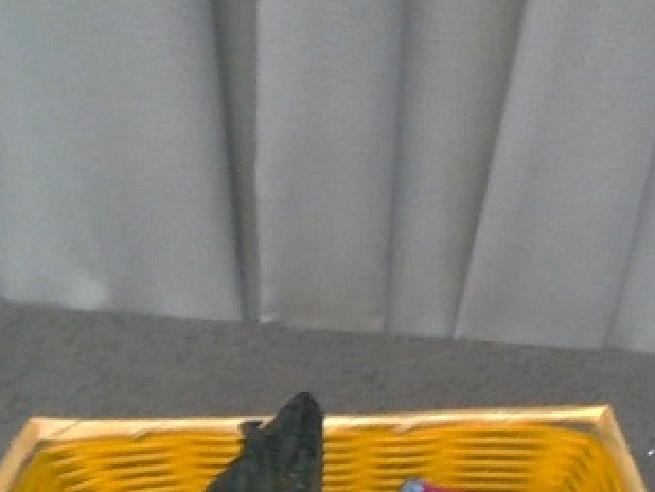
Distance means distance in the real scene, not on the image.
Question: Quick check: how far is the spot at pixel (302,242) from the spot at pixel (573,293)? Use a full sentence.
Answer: The spot at pixel (302,242) and the spot at pixel (573,293) sit about 6.6 inches from each other.

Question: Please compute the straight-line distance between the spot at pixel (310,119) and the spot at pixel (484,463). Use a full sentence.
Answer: The direct distance between the spot at pixel (310,119) and the spot at pixel (484,463) works out to 7.6 inches.

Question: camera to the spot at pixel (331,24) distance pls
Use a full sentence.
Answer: Judging by eye, the spot at pixel (331,24) is 16.0 inches from the camera.

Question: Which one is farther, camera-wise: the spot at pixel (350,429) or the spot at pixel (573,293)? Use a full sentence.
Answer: Ranking the spot at pixel (350,429) and the spot at pixel (573,293) by depth, the farther comes out as the spot at pixel (573,293).

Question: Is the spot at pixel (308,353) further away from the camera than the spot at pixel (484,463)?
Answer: yes

